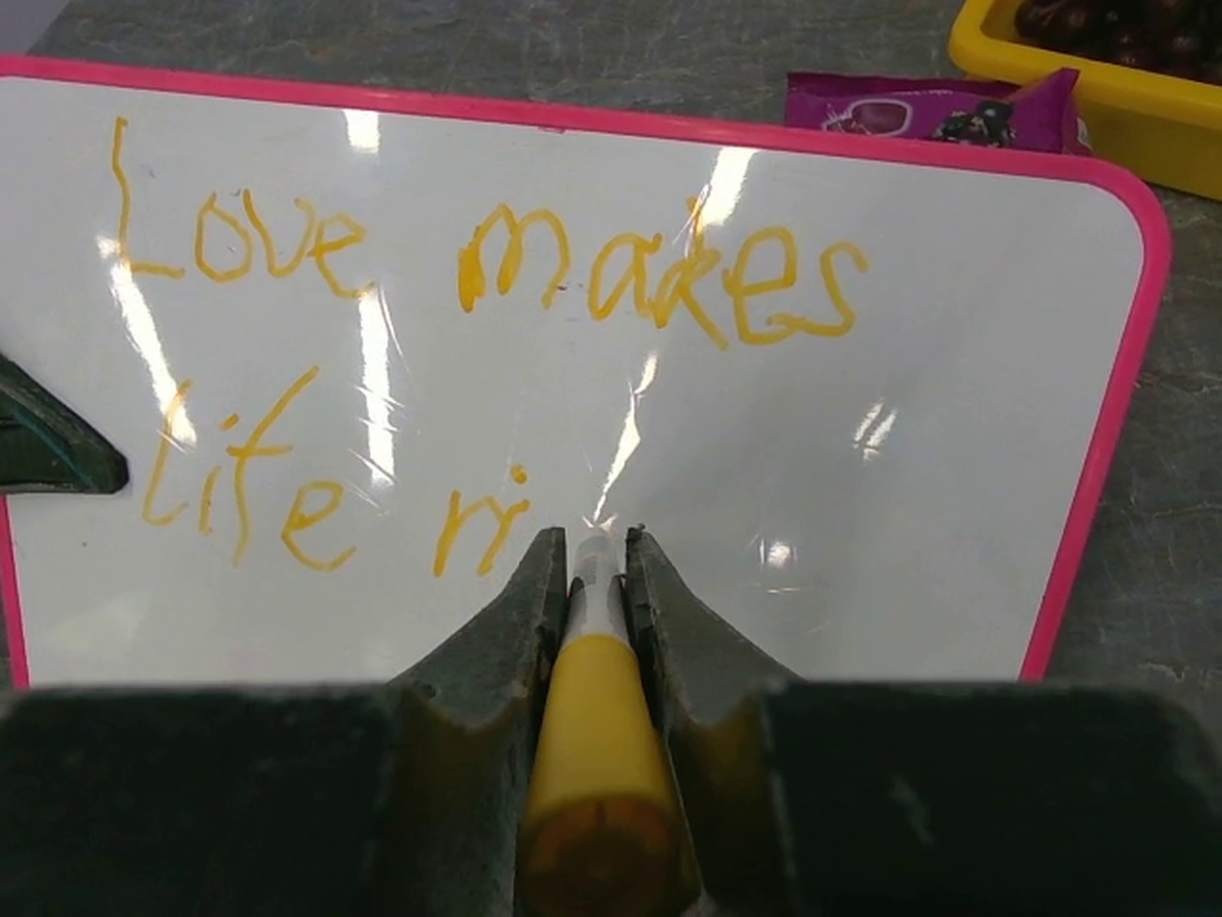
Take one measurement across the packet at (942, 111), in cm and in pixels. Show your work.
Actual size ≈ 12.2 cm
Edges: (785, 111), (1077, 111)
Size in the image = 1077 - 785 = 292 px
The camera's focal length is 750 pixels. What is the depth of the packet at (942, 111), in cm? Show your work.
Depth = focal length * actual size / size in the image = 750 * 12.2 / 292 = 31.3 cm
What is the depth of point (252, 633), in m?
0.259
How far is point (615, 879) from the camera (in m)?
0.068
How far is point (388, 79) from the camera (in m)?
0.492
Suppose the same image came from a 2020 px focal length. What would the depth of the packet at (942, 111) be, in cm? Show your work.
Depth = focal length * actual size / size in the image = 2020 * 12.2 / 292 = 84.4 cm
